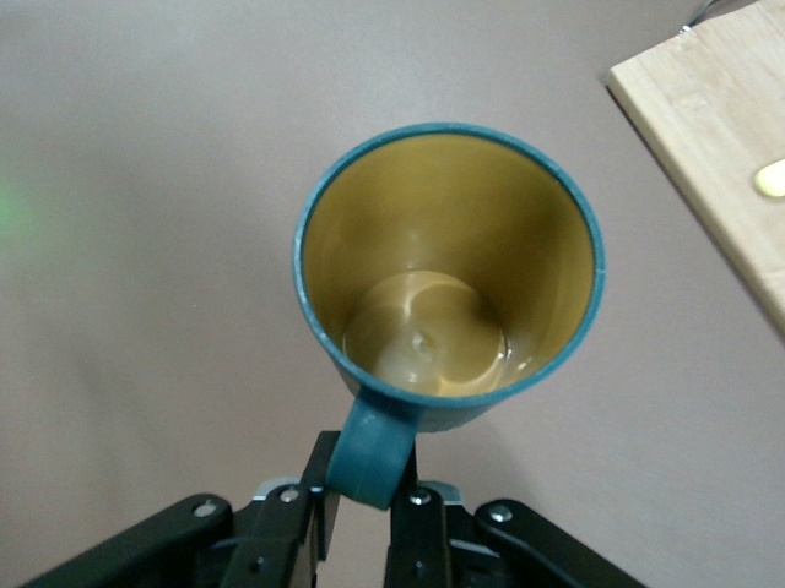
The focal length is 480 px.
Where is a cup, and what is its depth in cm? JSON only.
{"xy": [447, 263], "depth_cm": 17.7}
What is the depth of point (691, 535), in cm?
28.6
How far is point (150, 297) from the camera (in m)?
0.386
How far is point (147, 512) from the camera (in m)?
0.345
